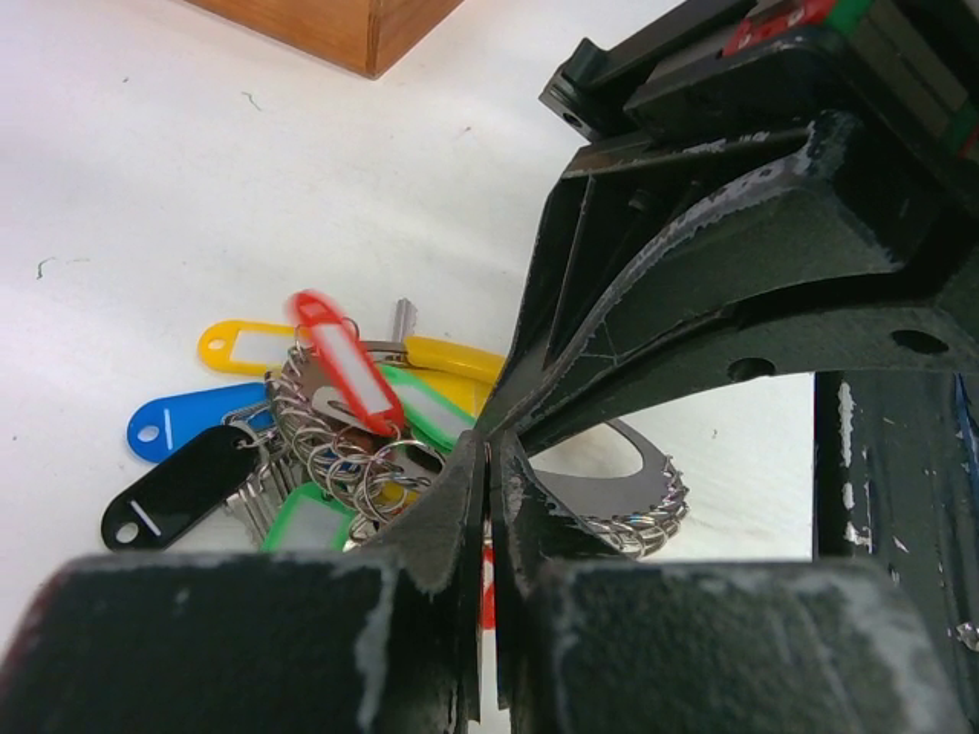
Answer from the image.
**Question:** Tracing a straight line with your finger from the red-tagged key at (341,355) toward the black tag at (188,485), do you move left or right?
**Answer:** Left.

**Question:** If the image were mistakenly rotated a full 360 degrees, which side of centre would the blue tag at (164,424) land on, right or left?
**Answer:** Left.

**Question:** If the small green-tagged key at (433,413) stays put and the blue tag at (164,424) is nudged so they touch, which way is the blue tag at (164,424) nudged, left or right, as the camera sees it?
**Answer:** Right.

